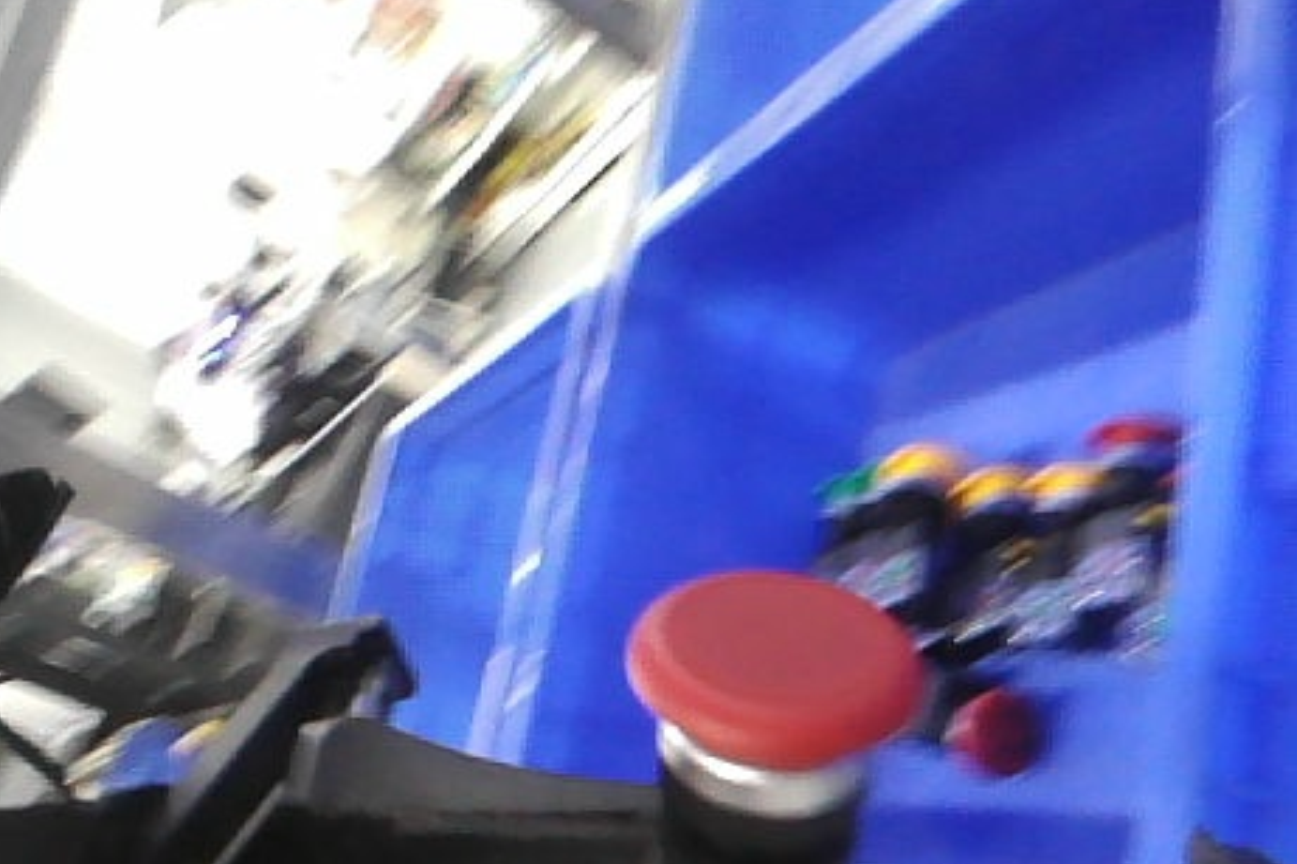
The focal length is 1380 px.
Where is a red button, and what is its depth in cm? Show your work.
Position in the image: (780, 671)
Edges: (628, 671), (921, 671)
Apparent size = 921 - 628 = 293 px
Real size: about 3.7 cm
Distance from the camera = focal length * real size / apparent size = 1380 * 3.7 / 293 = 17.4 cm
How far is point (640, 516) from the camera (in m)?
0.685
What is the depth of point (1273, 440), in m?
0.310
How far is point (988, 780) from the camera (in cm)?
59.8
